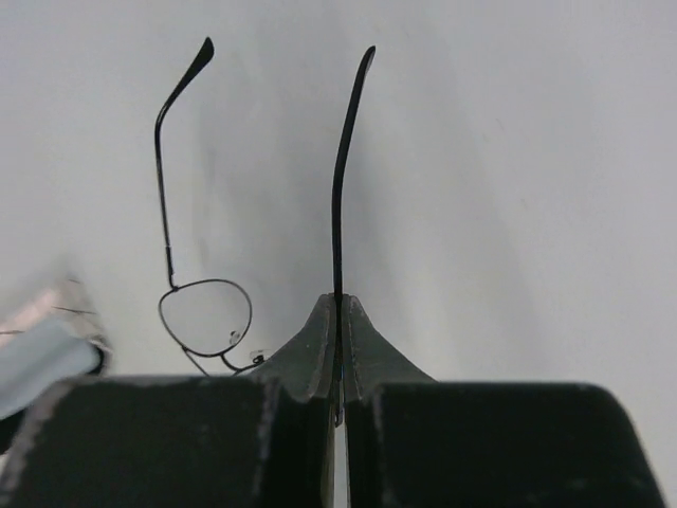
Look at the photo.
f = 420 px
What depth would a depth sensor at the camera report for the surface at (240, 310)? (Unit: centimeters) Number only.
30.8
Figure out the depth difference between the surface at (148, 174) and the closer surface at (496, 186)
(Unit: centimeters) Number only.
6.5
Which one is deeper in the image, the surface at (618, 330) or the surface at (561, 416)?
surface at (618, 330)
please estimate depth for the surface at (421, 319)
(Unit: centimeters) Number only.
27.5
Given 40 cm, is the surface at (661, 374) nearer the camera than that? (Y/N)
Y
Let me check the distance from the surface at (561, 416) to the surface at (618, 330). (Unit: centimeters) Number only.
26.2
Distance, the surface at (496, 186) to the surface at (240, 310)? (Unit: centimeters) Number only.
19.9
